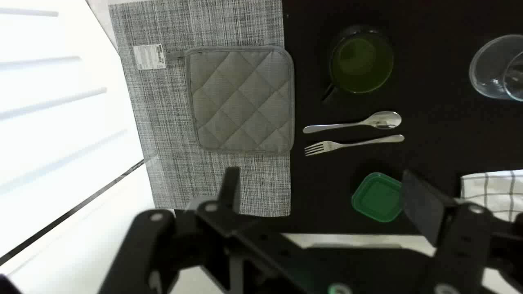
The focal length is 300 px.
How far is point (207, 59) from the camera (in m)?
0.556
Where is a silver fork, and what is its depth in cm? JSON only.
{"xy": [347, 145], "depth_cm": 56.8}
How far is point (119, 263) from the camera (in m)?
0.085
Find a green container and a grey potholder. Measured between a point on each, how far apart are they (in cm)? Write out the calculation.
Green container: pixel (377, 198), depth ≈ 56.4 cm
Grey potholder: pixel (243, 100), depth ≈ 57.6 cm
Difference in the image plane ≈ 31.5 cm
Depth difference = 57.6 - 56.4 = 1.2 cm
Straight-line distance = sqrt(difference in the image plane^2 + depth difference^2) = sqrt(31.5^2 + 1.2^2) = 31.5 cm
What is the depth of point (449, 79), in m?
0.488
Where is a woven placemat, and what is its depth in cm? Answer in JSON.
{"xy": [164, 122], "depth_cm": 62.5}
